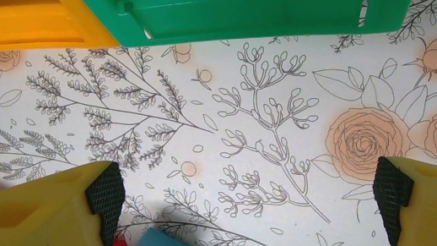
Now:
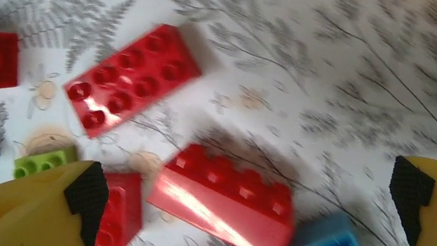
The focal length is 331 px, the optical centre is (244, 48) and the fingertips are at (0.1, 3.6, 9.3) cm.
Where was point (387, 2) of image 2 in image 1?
[67, 66]
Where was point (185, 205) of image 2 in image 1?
out of view
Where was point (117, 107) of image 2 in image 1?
out of view
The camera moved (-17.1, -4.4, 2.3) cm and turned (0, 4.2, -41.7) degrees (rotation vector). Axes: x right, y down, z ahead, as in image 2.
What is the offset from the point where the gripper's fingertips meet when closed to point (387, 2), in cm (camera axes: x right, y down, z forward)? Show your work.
Same point in image 1: (67, 66)
Lens distortion: small
Corrected for the turn = (67, 66) rotated by (0, -4.2, 41.7) degrees = (71, -69)
Shift in x = 71 - 387 = -316 px
Pixels from centre = 71 - 244 = -173 px
Depth = (focal length · move right - pixels from centre · move ahead) / shift = (331 · (-17.1) - (-173) · 2.3) / (-316) = (-5660.1 - (-397.9)) / (-316) = -5262.2 / (-316) = 16.7 cm
Right of the camera = (x - centre x) · depth / focal length = (387 - 244) · 16.7 / 331 = 7.2 cm
Down from the camera = (y - centre y) · depth / focal length = (2 - 48) · 16.7 / 331 = -2.3 cm
Offset = (right, down, depth) - fingertips = (7.2, -2.3, 16.7) - (0.1, 3.6, 9.3) = (7.1, -5.9, 7.4) cm
If I closed now, would that point be between the fingertips? no
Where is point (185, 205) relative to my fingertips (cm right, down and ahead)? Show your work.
Same point in image 1: out of view, so can't triangulate
Depth ≈ 14.6 cm
Right of the camera = (x - centre x) · depth / focal length = (185 - 244) · 14.6 / 331 = -2.6 cm
Down from the camera = (y - centre y) · depth / focal length = (205 - 48) · 14.6 / 331 = 6.9 cm
Offset = (right, down, depth) - fingertips = (-2.6, 6.9, 14.6) - (0.1, 3.6, 9.3) = (-2.7, 3.3, 5.3) cm
If I closed now, would that point be between the fingertips? no
